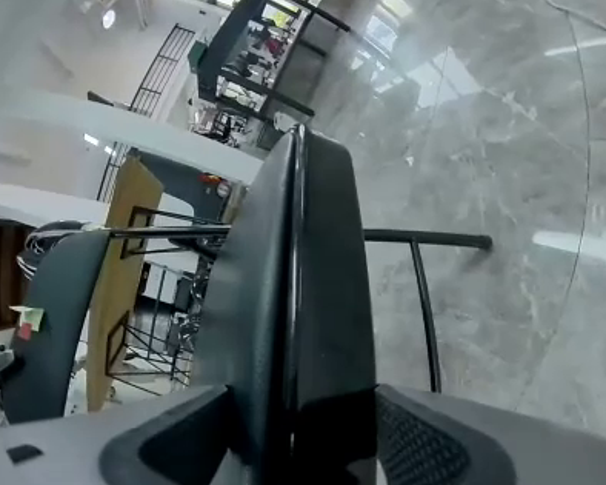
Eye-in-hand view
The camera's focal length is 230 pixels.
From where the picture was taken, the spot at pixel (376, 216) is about 703mm away.
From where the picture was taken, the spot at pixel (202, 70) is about 1292mm away.
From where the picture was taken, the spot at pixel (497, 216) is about 375mm away.
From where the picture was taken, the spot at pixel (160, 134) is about 1475mm away.
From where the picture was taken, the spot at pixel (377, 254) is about 625mm away.
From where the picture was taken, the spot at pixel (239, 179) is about 1744mm away.
